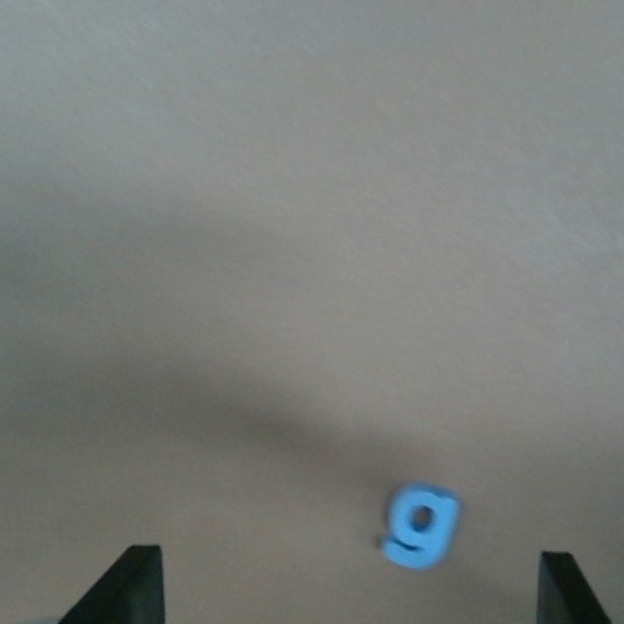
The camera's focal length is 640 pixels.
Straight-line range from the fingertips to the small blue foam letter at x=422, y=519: 95 mm.
